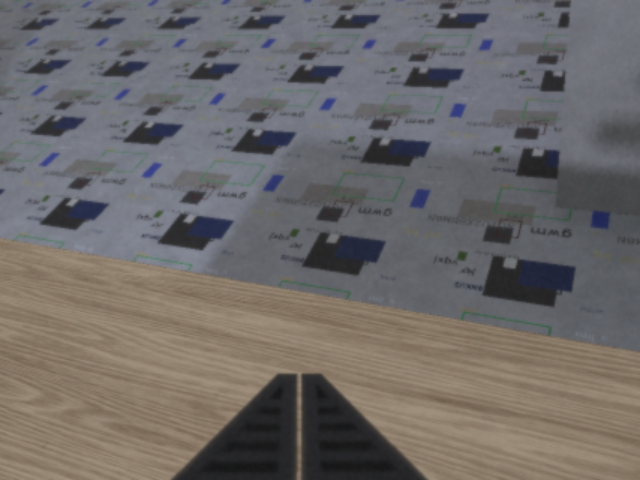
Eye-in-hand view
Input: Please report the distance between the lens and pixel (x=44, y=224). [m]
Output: 1.68 meters.
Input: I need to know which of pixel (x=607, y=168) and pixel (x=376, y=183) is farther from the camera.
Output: Pixel (x=376, y=183).
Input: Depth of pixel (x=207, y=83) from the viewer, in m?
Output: 2.13 meters.
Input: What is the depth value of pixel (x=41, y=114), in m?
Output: 2.18 meters.
